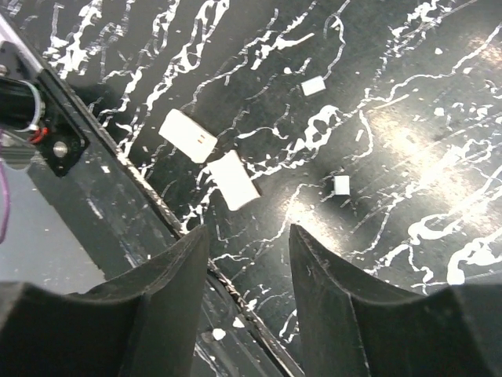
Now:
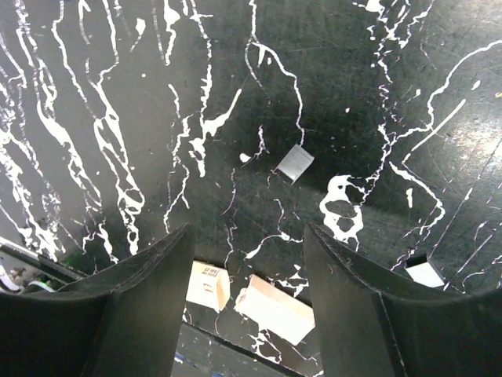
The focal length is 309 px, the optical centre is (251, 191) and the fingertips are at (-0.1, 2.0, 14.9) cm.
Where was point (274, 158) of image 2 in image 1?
[303, 79]
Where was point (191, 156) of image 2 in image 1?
[255, 54]
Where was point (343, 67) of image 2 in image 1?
[367, 51]
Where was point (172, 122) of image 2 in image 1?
[260, 29]
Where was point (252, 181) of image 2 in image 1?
[281, 87]
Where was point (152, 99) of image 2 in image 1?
[259, 9]
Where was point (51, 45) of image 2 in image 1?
out of view
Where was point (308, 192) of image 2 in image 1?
[308, 108]
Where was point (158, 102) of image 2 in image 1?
[261, 13]
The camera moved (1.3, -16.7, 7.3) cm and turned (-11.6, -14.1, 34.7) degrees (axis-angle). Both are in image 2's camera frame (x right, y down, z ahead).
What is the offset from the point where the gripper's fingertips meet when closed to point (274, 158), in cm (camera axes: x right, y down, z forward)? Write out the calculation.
Match in image 1: (303, 79)
Lens distortion: small
With the camera's turn undone = (303, 79) rotated by (11.6, 14.1, -34.7) degrees = (284, -39)
Parallax in y = -39 - 158 = -197 px
Pixels from centre = -39 - 191 = -230 px
Depth = (focal length * move down - pixels from centre * move ahead) / parallax = (309 * (-16.7) - (-230) * 7.3) / (-197) = (-5160.3 - (-1679)) / (-197) = -3481.3 / (-197) = 17.7 cm
Right of the camera = (x - centre x) * depth / focal length = (274 - 251) * 17.7 / 309 = 1.3 cm
Down from the camera = (y - centre y) * depth / focal length = (158 - 191) * 17.7 / 309 = -1.9 cm
From the fingertips = (right, down, depth) - fingertips = (1.3, -1.9, 17.7) - (-0.1, 2.0, 14.9) = (1.4, -3.9, 2.8) cm
Between the fingers? no
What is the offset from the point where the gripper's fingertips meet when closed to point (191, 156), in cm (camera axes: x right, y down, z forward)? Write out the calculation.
Match in image 1: (255, 54)
Lens distortion: small
With the camera's turn undone = (255, 54) rotated by (11.6, 14.1, -34.7) degrees = (223, -23)
Parallax in y = -23 - 156 = -179 px
Pixels from centre = -23 - 191 = -214 px
Depth = (focal length * move down - pixels from centre * move ahead) / parallax = (309 * (-16.7) - (-214) * 7.3) / (-179) = (-5160.3 - (-1562.2)) / (-179) = -3598.1 / (-179) = 20.1 cm
Right of the camera = (x - centre x) * depth / focal length = (191 - 251) * 20.1 / 309 = -3.9 cm
Down from the camera = (y - centre y) * depth / focal length = (156 - 191) * 20.1 / 309 = -2.3 cm
From the fingertips = (right, down, depth) - fingertips = (-3.9, -2.3, 20.1) - (-0.1, 2.0, 14.9) = (-3.8, -4.3, 5.2) cm
Between the fingers? no
